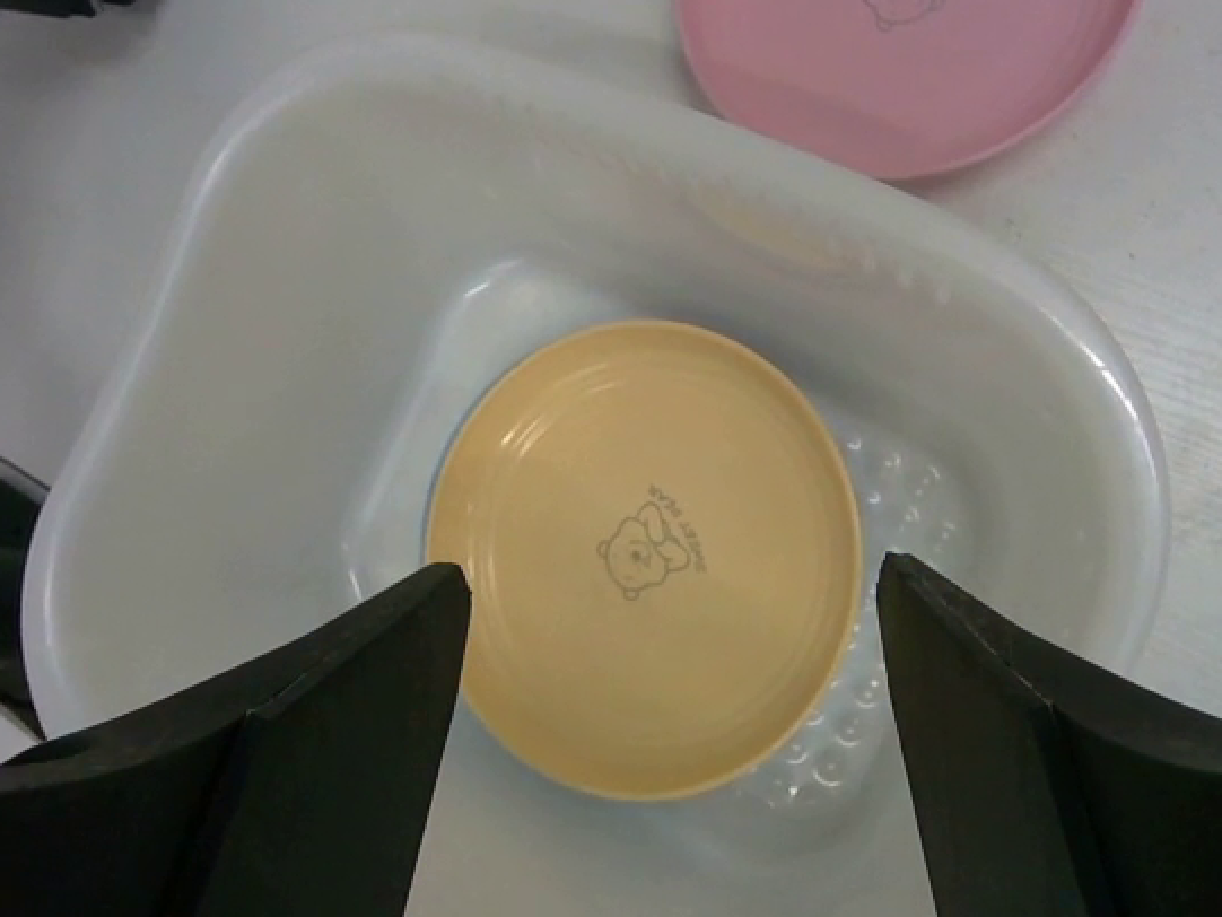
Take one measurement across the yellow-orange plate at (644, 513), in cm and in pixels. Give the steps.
Actual size ~ 19.6 cm
Opposite edges: (588, 330), (710, 786)
Apparent size = sqrt((710 - 588)**2 + (786 - 330)**2) = 472 px
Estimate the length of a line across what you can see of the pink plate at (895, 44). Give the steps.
Actual size ~ 18.1 cm
Opposite edges: (685, 47), (1114, 47)
Apparent size = 1114 - 685 = 429 px
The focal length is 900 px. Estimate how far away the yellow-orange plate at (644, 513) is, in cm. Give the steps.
Distance from the camera = focal length * actual size / apparent size = 900 * 19.6 / 472 = 37.4 cm
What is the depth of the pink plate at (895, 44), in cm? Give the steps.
Distance from the camera = focal length * actual size / apparent size = 900 * 18.1 / 429 = 38.0 cm
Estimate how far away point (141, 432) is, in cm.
33.4
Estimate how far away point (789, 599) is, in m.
0.368
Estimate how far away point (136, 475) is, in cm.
33.8
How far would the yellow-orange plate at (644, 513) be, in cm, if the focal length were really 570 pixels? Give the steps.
Distance from the camera = focal length * actual size / apparent size = 570 * 19.6 / 472 = 23.7 cm
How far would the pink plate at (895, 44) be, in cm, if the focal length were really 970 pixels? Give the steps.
Distance from the camera = focal length * actual size / apparent size = 970 * 18.1 / 429 = 40.9 cm
